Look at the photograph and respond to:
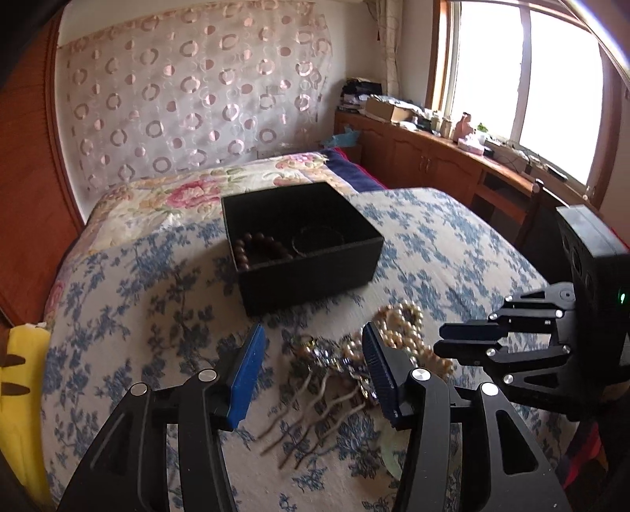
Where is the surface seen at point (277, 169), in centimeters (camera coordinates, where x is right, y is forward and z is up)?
(-20.0, 121.3, 52.6)

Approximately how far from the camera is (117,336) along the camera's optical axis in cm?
17.0

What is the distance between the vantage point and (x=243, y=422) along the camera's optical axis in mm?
139

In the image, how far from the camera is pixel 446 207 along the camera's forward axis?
0.390 meters

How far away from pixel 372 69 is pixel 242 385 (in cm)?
261.9

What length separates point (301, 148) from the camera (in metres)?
2.049

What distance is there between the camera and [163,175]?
5.392 ft

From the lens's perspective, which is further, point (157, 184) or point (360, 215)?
point (157, 184)

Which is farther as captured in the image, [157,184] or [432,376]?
[157,184]

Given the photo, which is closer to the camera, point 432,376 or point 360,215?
point 432,376

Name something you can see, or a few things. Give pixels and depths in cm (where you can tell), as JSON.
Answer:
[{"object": "hair comb", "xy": [321, 357], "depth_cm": 17.2}, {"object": "brown bead bracelet", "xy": [256, 252]}, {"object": "floral cloth", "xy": [130, 315], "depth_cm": 19.1}, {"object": "dark ring", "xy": [319, 240]}]

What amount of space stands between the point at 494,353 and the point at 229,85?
7.037 feet

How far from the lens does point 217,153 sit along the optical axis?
1.776 meters

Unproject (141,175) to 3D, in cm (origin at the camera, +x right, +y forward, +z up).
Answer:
(-144.7, 153.6, 77.3)

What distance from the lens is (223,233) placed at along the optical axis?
0.963 feet

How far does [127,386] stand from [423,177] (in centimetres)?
167.8

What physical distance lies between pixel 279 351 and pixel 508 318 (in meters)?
0.189

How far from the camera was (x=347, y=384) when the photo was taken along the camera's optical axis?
166mm
